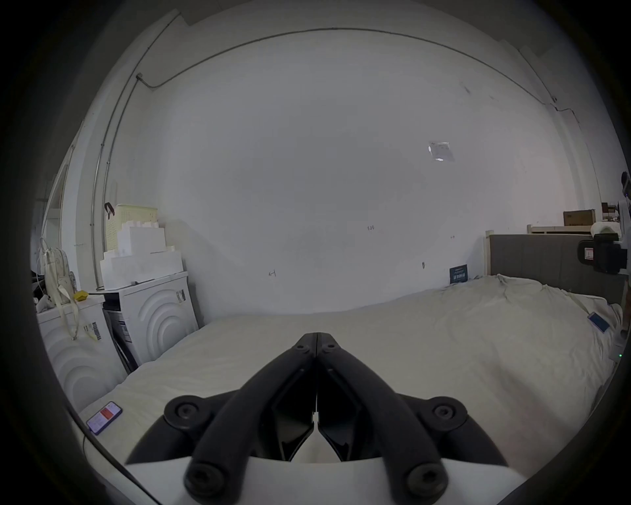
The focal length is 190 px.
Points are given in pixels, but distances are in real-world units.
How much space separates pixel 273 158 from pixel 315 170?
0.955ft

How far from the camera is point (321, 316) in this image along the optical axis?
1019mm

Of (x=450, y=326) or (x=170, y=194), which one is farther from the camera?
(x=170, y=194)

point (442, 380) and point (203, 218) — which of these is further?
point (203, 218)

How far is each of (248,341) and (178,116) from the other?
1.973m

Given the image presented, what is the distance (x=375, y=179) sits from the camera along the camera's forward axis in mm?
1083

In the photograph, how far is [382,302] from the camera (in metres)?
1.121

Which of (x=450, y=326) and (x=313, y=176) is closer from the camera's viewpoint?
(x=450, y=326)

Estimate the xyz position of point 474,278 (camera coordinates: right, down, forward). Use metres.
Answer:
(1.129, 0.185, 1.012)

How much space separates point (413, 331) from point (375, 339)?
0.168 meters

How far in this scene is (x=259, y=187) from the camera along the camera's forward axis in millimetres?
1120

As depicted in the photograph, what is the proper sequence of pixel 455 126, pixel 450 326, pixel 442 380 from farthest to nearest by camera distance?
pixel 455 126 > pixel 450 326 > pixel 442 380

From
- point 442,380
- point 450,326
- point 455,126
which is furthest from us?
point 455,126

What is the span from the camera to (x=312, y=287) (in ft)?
3.730

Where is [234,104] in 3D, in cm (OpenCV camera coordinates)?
(-64.6, -118.7, 107.8)

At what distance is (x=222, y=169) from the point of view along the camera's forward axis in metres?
1.123

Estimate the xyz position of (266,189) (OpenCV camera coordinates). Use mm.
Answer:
(-315, -408, 1119)

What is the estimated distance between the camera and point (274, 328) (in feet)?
2.964

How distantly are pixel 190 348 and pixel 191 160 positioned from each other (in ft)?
4.327

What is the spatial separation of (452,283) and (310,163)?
1.279 m

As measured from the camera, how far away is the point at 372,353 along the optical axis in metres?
0.575

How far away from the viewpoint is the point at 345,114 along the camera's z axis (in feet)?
3.464

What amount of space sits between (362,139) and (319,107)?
401 millimetres
